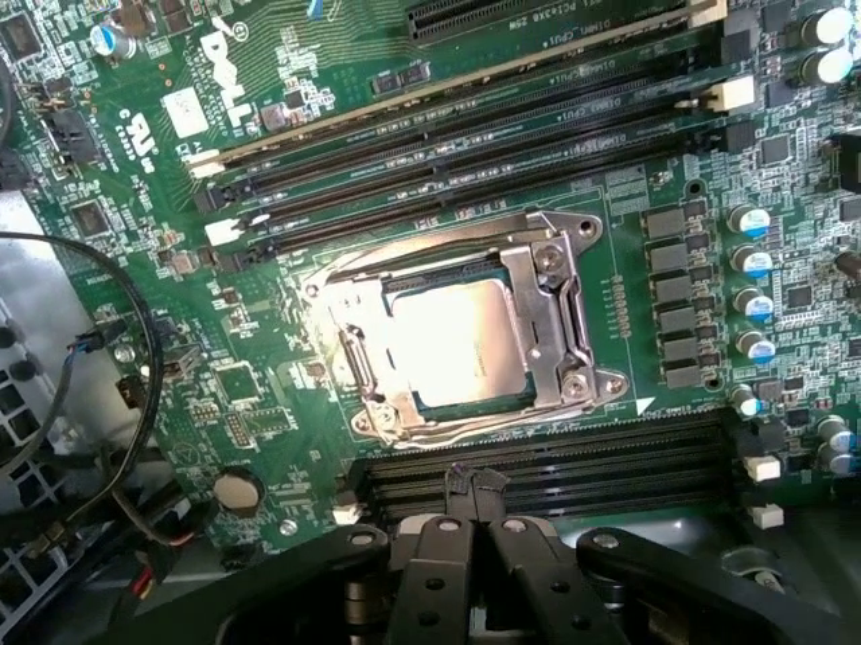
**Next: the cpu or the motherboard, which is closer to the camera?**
cpu

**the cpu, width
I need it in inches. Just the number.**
1.7

